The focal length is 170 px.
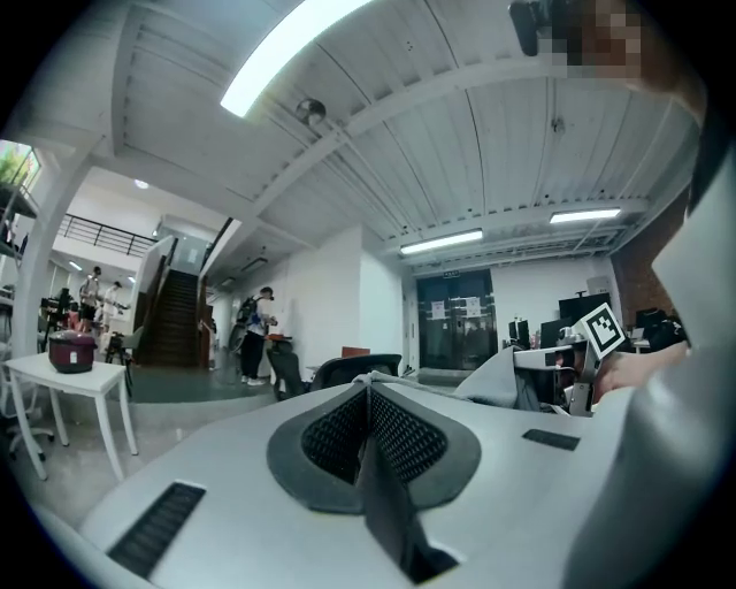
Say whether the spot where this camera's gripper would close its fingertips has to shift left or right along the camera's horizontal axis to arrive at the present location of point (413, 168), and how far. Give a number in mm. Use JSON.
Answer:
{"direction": "right", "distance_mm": 503}

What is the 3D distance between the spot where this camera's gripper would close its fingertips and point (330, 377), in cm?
43.4

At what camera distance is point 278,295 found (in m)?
3.570

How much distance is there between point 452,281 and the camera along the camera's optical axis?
13.741 ft

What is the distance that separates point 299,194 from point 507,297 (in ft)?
14.802

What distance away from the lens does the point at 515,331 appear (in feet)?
7.898

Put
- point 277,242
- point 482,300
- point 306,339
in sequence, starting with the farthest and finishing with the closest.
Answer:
point 482,300 → point 277,242 → point 306,339

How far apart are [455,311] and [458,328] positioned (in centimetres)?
42.9

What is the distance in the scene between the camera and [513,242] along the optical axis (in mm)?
2532

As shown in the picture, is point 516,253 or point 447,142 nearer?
point 447,142

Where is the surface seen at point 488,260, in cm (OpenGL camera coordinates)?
(271.9, 79.8, -340.2)

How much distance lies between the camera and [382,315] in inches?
110.09

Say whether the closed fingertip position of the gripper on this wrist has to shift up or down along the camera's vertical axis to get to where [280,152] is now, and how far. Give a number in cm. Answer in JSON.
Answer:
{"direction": "up", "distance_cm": 152.1}

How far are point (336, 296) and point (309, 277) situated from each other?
0.803 m

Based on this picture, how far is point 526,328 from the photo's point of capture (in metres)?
1.653

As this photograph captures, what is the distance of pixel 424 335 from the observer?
4341 mm

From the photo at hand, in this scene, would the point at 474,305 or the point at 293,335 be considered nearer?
the point at 293,335

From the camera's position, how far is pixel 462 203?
206.9cm

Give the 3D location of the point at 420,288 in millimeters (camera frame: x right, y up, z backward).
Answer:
(1459, 214, -4630)

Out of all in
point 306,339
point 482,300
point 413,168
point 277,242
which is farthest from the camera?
point 482,300

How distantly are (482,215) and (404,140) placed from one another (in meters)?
1.750

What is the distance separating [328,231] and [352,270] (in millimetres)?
970

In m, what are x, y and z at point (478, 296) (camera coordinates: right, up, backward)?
(2.691, -0.005, -3.758)

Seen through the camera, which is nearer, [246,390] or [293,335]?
[246,390]

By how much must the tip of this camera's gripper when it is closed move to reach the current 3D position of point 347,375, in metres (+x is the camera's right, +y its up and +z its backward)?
(-0.065, -0.186, -0.383)

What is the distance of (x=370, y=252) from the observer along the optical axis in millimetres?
2747

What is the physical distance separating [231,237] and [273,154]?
5.697 ft
